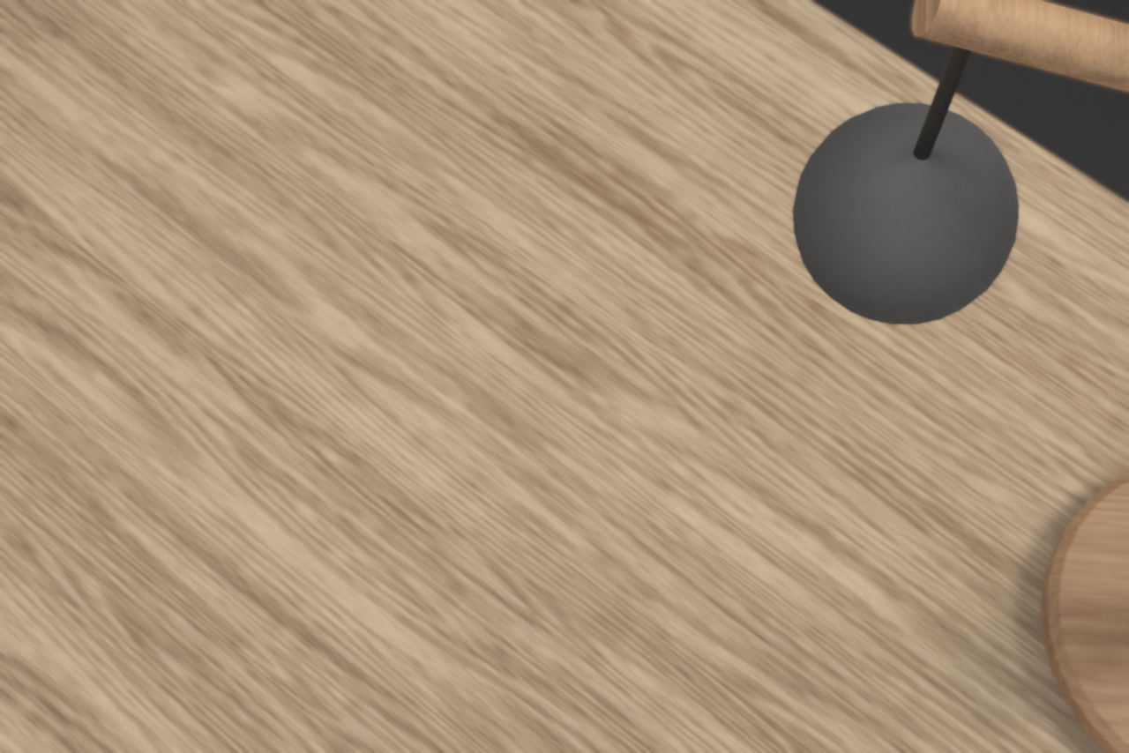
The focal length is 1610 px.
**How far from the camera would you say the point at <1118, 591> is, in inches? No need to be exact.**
around 21 inches

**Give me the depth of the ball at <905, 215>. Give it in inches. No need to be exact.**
around 11 inches

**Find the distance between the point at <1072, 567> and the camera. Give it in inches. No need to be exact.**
around 21 inches

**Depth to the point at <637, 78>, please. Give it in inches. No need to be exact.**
around 25 inches

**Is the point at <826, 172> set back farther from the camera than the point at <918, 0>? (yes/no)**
yes

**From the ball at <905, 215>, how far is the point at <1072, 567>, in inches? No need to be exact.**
around 11 inches

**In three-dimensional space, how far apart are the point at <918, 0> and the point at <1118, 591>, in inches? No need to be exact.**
around 13 inches

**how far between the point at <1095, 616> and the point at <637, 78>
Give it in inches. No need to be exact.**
around 10 inches

